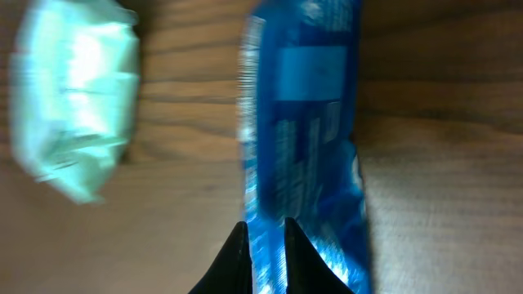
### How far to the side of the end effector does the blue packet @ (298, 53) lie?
right by 0.5 inches

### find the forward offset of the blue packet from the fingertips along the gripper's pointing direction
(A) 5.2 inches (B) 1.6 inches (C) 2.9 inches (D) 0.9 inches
D

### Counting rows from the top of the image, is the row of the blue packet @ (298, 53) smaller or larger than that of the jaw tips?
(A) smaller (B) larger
A

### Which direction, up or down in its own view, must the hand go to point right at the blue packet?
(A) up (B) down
A

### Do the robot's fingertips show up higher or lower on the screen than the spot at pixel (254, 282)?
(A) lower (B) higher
B

